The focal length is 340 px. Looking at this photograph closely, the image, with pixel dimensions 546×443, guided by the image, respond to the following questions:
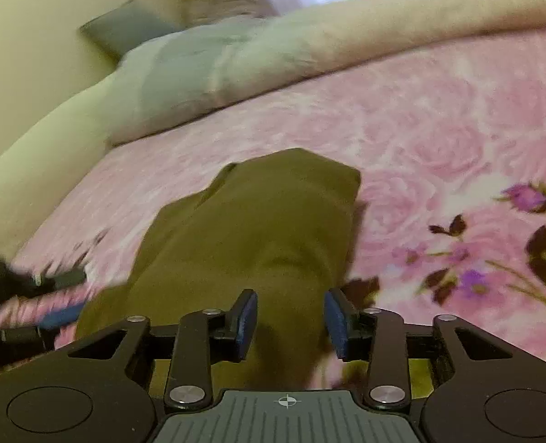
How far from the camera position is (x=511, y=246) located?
184mm

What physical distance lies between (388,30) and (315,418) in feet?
2.192

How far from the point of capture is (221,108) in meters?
0.823

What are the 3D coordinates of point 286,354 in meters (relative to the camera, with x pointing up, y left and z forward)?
(-0.060, -0.006, 0.146)

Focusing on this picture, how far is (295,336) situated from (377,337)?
0.077 m

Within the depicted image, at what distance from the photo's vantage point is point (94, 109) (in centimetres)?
108.6

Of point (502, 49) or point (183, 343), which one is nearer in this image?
point (183, 343)

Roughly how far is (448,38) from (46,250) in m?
0.962

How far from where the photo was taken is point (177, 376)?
0.213 feet

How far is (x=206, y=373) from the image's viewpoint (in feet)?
0.219

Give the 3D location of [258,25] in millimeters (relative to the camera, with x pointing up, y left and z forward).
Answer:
(645, 55, 997)

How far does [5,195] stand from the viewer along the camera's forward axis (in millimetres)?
849

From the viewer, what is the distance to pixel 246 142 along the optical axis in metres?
0.551

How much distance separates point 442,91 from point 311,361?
1.261ft

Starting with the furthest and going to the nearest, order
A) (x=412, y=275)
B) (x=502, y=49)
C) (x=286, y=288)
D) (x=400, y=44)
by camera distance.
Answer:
(x=400, y=44), (x=502, y=49), (x=412, y=275), (x=286, y=288)

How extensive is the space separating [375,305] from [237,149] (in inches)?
15.53

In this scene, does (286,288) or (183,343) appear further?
(286,288)

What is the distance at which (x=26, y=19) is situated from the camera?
0.914 meters

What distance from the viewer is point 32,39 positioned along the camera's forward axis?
950mm

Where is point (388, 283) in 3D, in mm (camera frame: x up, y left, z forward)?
(-42, -77, 218)

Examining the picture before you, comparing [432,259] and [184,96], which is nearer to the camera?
[432,259]

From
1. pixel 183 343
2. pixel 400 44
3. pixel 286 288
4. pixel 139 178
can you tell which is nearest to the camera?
pixel 183 343

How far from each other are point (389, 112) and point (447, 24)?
28.4 centimetres
